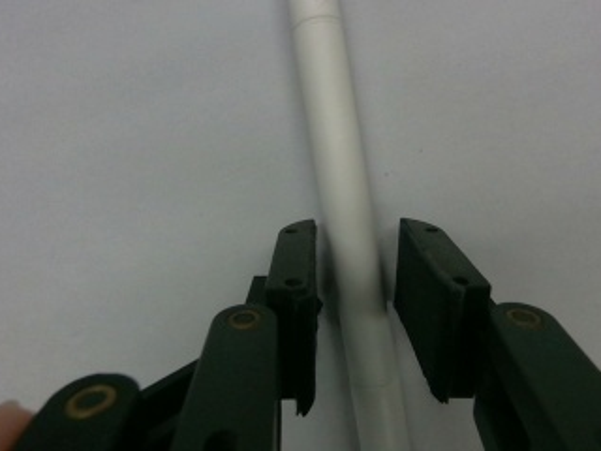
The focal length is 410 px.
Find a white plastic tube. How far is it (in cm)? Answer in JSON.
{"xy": [323, 64], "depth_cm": 10.8}
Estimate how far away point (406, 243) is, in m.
0.088
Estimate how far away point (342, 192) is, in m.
0.101
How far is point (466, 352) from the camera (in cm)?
7.0
